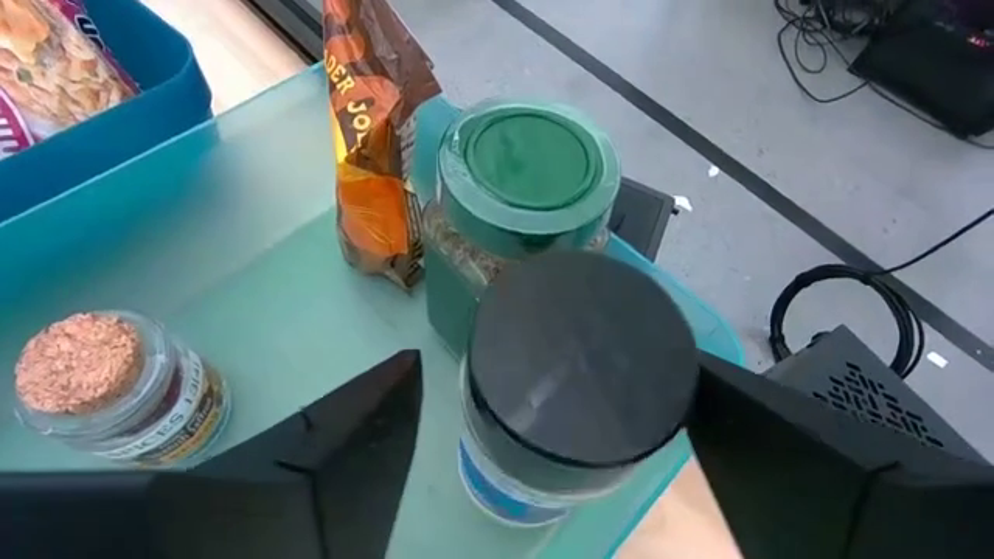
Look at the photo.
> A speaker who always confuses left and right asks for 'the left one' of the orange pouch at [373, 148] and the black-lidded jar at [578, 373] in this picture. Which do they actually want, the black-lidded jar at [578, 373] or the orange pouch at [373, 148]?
the black-lidded jar
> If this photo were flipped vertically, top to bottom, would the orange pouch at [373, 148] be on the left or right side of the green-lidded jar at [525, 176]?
left
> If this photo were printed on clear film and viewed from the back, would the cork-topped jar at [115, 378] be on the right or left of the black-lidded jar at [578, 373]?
right
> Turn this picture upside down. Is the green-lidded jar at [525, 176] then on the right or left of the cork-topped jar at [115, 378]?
left
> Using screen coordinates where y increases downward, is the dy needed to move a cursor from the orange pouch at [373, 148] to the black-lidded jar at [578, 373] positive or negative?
positive
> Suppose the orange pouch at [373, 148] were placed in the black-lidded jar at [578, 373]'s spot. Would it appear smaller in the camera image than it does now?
no
